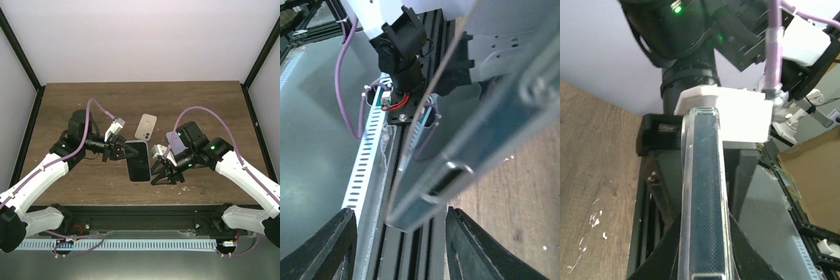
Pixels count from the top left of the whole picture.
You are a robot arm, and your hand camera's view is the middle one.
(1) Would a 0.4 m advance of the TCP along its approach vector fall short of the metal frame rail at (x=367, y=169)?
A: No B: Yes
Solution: A
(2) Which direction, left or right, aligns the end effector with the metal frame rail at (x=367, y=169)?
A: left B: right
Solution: A
